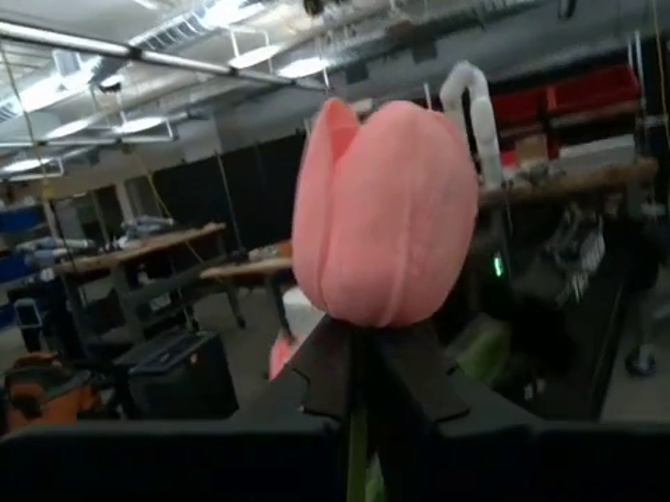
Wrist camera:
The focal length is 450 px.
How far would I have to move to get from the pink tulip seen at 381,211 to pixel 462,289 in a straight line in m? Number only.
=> 0.18
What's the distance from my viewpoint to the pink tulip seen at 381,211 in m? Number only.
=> 0.09
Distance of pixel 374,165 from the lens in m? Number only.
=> 0.09
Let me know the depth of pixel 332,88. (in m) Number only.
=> 4.85
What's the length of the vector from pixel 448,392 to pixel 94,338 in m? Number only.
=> 3.70
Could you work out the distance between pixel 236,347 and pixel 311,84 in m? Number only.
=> 2.98
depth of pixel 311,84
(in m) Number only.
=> 4.89
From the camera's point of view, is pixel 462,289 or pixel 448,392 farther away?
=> pixel 462,289
